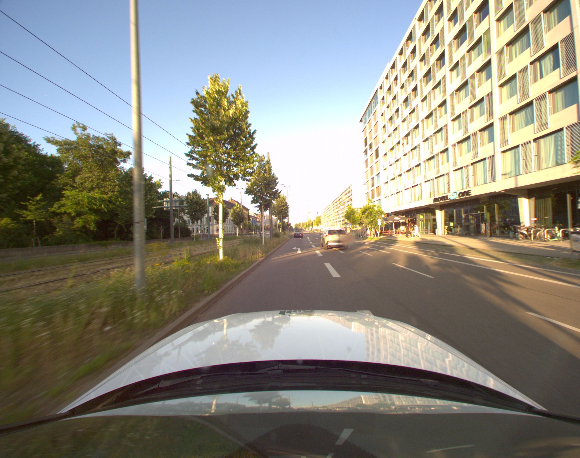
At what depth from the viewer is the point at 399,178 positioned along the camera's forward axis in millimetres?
38061

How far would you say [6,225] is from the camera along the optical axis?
800 inches

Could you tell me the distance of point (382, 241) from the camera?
87.9ft

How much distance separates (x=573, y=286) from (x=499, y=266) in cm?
304

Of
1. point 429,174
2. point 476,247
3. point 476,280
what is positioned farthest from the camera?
point 429,174

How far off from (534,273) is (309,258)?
8525 millimetres

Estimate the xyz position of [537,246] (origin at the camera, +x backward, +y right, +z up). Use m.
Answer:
(-13.25, 14.83, -1.13)

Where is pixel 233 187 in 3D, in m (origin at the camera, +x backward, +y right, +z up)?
(-9.71, -2.70, 1.80)

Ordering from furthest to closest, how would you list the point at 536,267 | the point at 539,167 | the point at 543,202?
the point at 543,202 > the point at 539,167 > the point at 536,267

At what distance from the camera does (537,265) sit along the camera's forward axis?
8896 millimetres

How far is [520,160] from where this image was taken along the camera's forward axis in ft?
55.1

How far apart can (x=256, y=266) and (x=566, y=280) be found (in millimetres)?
9872

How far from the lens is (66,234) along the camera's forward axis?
79.9ft

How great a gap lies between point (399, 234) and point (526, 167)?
1986 centimetres

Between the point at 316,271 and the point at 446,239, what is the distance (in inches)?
791

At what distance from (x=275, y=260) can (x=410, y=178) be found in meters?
32.7

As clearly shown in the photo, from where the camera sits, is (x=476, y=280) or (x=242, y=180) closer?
(x=476, y=280)

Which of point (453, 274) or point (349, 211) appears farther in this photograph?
point (349, 211)

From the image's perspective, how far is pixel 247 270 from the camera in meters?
7.69

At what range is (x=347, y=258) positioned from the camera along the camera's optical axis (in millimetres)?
11458

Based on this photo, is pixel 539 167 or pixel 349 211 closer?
pixel 539 167

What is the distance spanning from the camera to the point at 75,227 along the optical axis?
85.8 feet

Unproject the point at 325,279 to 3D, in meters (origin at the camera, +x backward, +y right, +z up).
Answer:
(-6.67, 0.98, -1.58)
